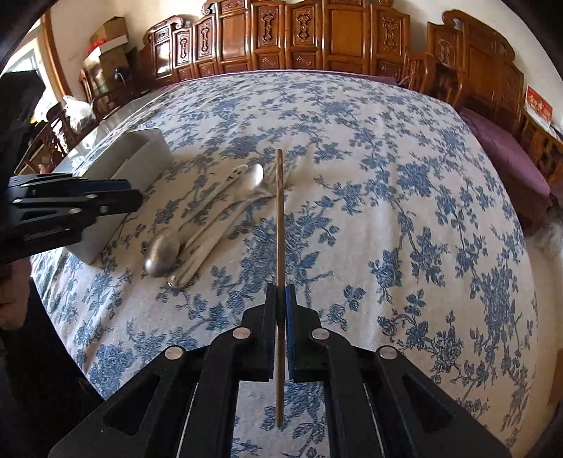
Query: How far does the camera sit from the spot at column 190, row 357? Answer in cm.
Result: about 6.9 centimeters
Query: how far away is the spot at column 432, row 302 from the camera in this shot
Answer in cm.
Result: about 13.8 centimeters
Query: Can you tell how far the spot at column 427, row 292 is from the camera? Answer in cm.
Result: about 14.3 centimeters
